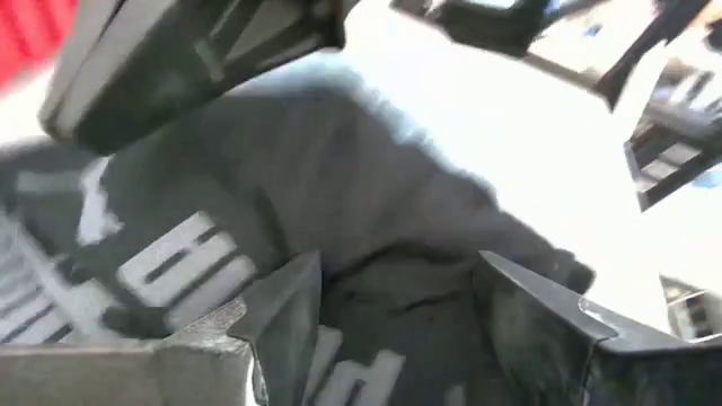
### How far apart are point (528, 115) and point (279, 33) in real space, point to point?
about 49.6 centimetres

### Looking at this photo, what's the depth of point (196, 69)?
about 9.8 centimetres

### point (533, 361) or point (521, 80) nearer to camera
point (533, 361)

### From this vantage point, how far off is point (129, 138)?
about 9.4 centimetres

### What depth would a depth sensor at the camera report for point (279, 33)?
about 11.2 centimetres

